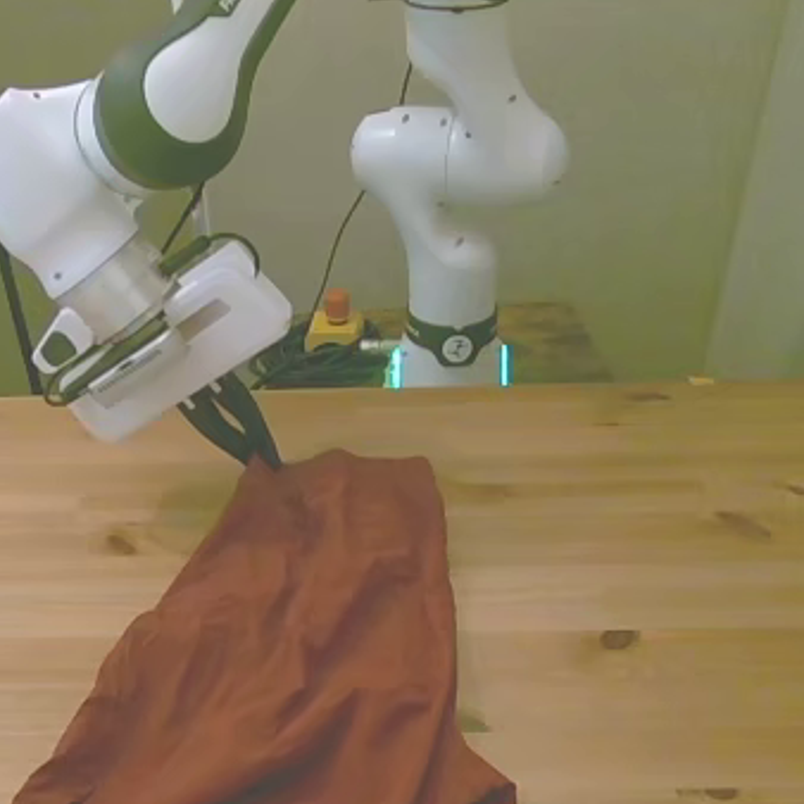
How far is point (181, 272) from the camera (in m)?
0.71
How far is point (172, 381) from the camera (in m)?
0.75
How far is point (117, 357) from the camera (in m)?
0.75
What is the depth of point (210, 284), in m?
0.70
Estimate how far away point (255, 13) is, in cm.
64.3
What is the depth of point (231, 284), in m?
0.70
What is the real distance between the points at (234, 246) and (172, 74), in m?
0.13
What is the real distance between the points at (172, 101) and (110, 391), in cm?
24.7
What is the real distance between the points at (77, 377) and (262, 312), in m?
0.16
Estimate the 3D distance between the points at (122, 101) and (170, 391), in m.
0.23
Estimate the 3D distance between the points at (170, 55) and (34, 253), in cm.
17.1
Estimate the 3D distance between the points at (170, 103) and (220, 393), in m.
0.23
